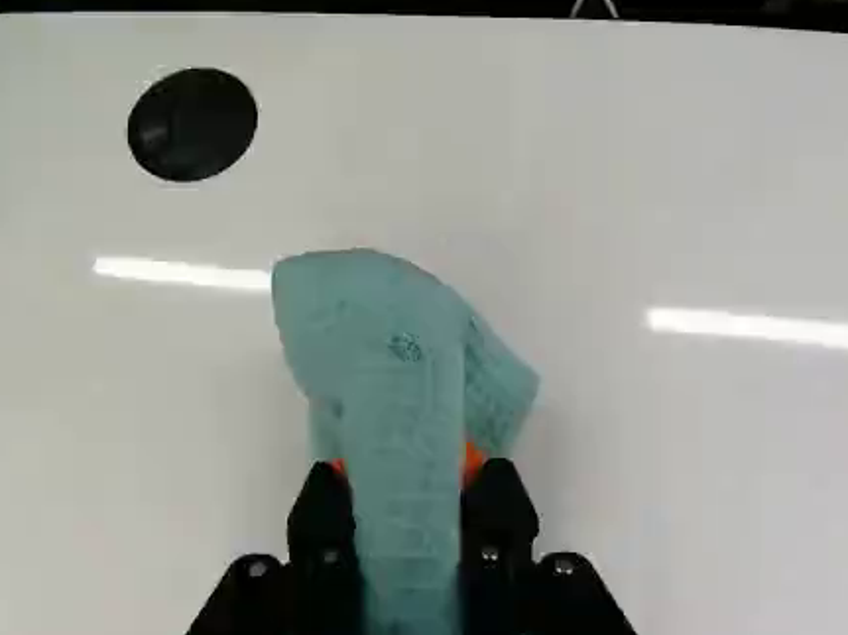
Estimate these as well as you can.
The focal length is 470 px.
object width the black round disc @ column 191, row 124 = 8.9cm
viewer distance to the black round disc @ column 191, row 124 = 31.7cm
